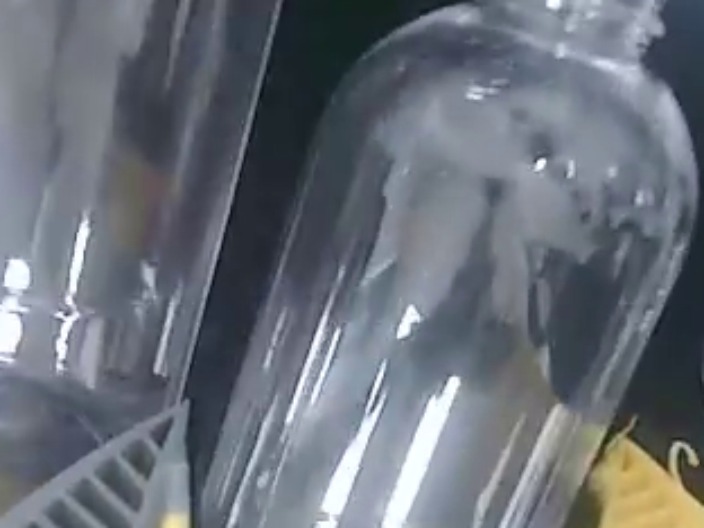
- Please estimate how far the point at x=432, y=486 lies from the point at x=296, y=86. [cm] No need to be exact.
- 6 centimeters
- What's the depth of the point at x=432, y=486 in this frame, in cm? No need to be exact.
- 11 centimeters
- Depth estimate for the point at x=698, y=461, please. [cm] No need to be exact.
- 15 centimeters
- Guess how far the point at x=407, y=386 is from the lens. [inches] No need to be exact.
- 4 inches
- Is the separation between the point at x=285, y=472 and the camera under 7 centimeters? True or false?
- false
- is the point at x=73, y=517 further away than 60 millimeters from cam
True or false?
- true
